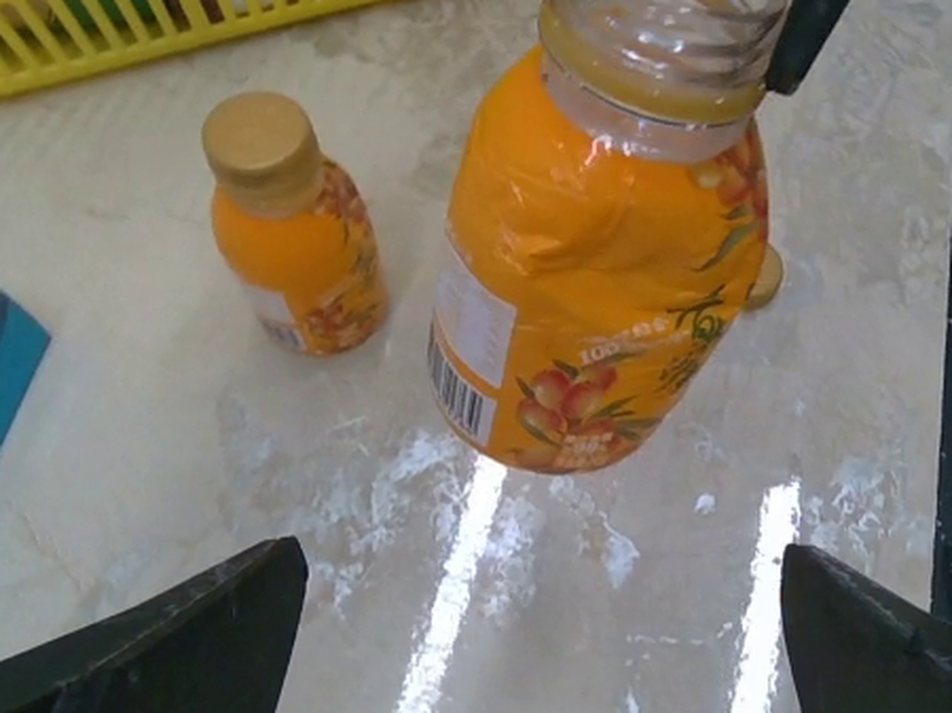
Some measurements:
Suppose the bottle seen at 290,221 gets bumped leftward in the photo. Does that move it toward the centre?
A: yes
B: no
Answer: B
If a marble started at the brownish-orange cap seen at 263,155 and rolled straight toward the right edge of the photo, would it cross the photo's centre line?
A: yes
B: no
Answer: A
